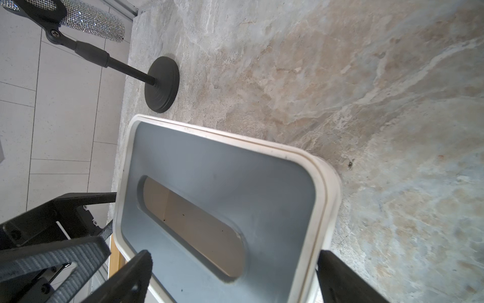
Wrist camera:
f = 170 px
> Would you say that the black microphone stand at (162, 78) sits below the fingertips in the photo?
Nope.
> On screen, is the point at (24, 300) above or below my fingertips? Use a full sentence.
In the 2D image, the point at (24, 300) is below the fingertips.
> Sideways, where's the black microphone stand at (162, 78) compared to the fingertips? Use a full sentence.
I need to move sideways to line up with the black microphone stand at (162, 78), and the move is 16.7 cm to the left.
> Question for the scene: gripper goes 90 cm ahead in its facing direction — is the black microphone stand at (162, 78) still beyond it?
Nope.
